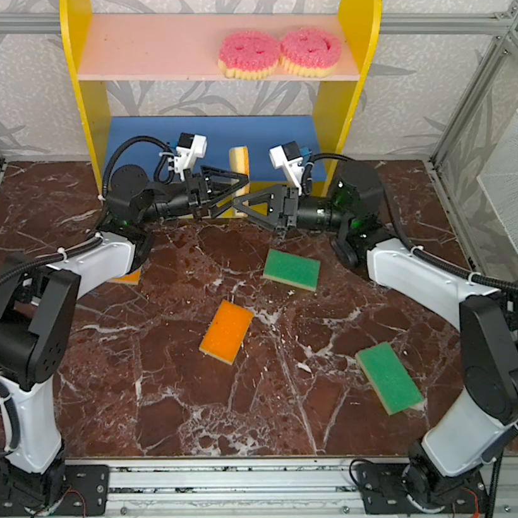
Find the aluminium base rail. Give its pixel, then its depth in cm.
(238, 493), 76.6 cm
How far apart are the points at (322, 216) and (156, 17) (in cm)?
54.5
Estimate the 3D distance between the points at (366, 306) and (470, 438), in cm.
41.1
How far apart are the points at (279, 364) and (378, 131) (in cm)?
68.0
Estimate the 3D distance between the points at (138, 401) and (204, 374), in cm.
13.1
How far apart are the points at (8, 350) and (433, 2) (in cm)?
100.6
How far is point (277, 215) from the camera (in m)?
0.71
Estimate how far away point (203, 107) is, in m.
1.16
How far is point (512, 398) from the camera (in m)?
0.47
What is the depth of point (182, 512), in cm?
74.2
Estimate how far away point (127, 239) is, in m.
0.72
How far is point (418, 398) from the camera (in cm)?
83.4
